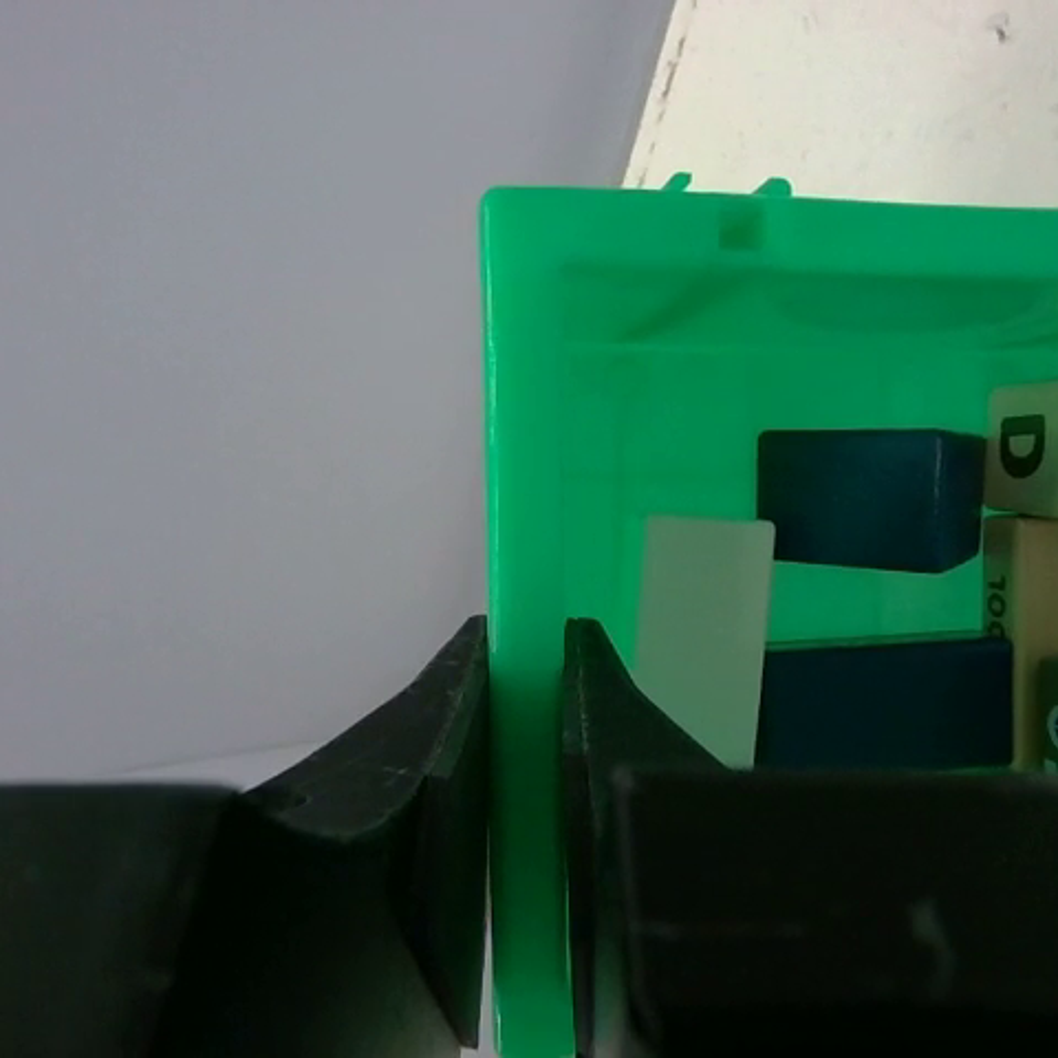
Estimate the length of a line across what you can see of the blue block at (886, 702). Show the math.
Physical span: about 5.8 cm
Opposite edges: (761, 702), (1010, 702)
Apparent span = 1010 - 761 = 249 px
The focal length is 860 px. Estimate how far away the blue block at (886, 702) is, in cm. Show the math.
Depth = focal length * physical span / apparent span = 860 * 5.8 / 249 = 20.0 cm
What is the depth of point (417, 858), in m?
0.068
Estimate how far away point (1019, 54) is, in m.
0.249
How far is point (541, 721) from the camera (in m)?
0.118
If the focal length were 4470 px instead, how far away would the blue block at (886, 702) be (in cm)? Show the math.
Depth = focal length * physical span / apparent span = 4470 * 5.8 / 249 = 104.1 cm
